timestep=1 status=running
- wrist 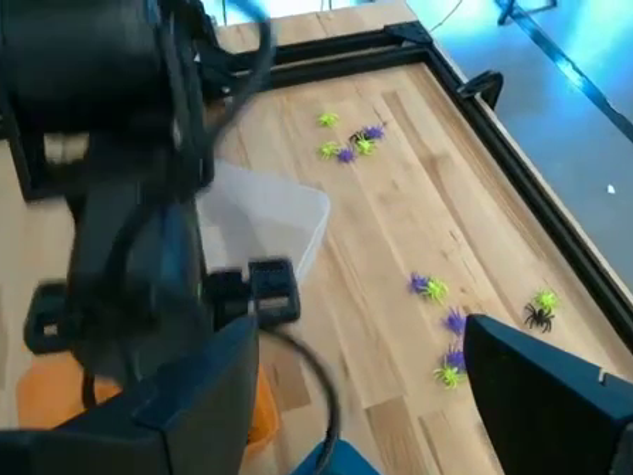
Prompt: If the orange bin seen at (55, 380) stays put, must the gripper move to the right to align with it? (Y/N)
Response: N.

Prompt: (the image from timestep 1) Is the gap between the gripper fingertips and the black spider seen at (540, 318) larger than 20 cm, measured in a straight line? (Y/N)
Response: Y.

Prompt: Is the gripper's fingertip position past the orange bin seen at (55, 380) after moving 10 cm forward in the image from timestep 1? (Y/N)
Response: N.

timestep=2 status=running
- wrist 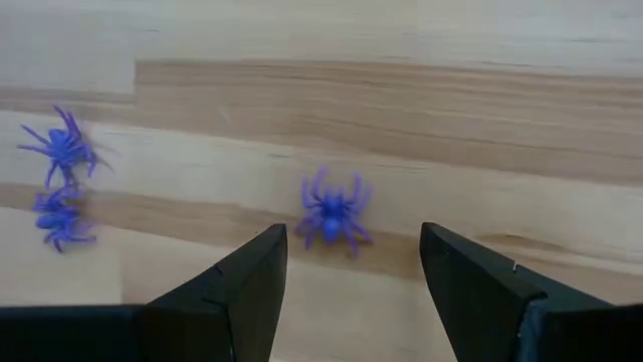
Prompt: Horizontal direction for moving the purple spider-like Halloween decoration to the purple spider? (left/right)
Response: Right.

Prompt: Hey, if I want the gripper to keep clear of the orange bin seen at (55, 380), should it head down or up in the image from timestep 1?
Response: Up.

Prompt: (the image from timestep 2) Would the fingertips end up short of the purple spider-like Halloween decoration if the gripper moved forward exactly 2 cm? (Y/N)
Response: Y.

